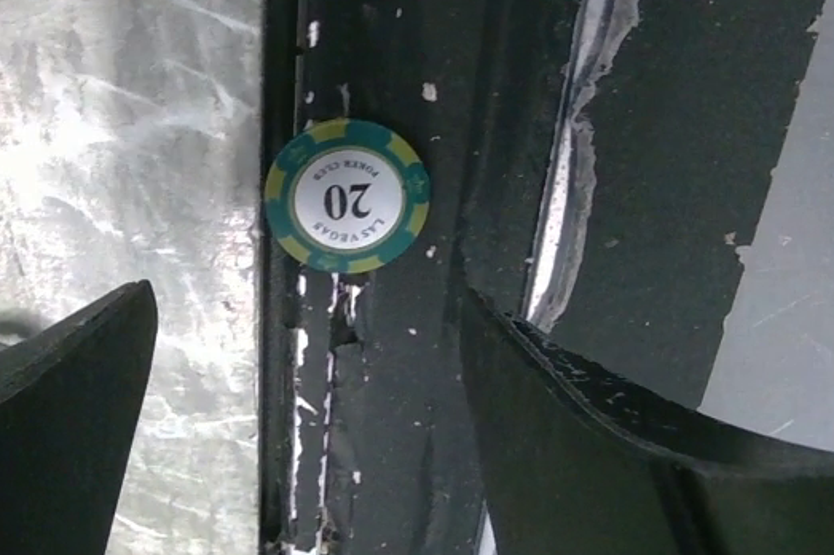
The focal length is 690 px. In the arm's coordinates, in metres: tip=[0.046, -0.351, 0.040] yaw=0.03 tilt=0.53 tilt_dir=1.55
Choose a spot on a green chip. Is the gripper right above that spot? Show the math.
Green chip: pixel (345, 198)
Where the gripper would land: (306, 254)
Error right in the image ≈ 0.009 m
Error up in the image ≈ 0.015 m
Image right, in the arm's axes = (cos(yaw), sin(yaw)) = (cos(0.03), sin(0.03)) = (1.000, 0.030)
Image up, in the arm's axes = (-sin(yaw), cos(yaw)) = (-0.030, 1.000)
Move = error right × image right + error up × image up = 0.009 × (1.000, 0.030) + 0.015 × (-0.030, 1.000) = (0.009, 0.015) m
New position = tip + move = (0.046, -0.351) + (0.009, 0.015) = (0.055, -0.336) m
Distance to move = √(0.009² + 0.015²) = 0.017 m
Lined up (within 0.02 m)? 0.017 < 0.02, so yes
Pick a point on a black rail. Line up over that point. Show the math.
Black rail: pixel (377, 13)
Where the gripper would land: (306, 254)
Error right in the image ≈ 0.016 m
Error up in the image ≈ 0.059 m
Image right, in the arm's axes = (cos(yaw), sin(yaw)) = (cos(0.03), sin(0.03)) = (1.000, 0.030)
Image up, in the arm's axes = (-sin(yaw), cos(yaw)) = (-0.030, 1.000)
Move = error right × image right + error up × image up = 0.016 × (1.000, 0.030) + 0.059 × (-0.030, 1.000) = (0.014, 0.059) m
New position = tip + move = (0.046, -0.351) + (0.014, 0.059) = (0.060, -0.292) m
Distance to move = √(0.014² + 0.059²) = 0.061 m
Lined up to begin with (within 0.02 m)? 0.061 ≥ 0.02, so no
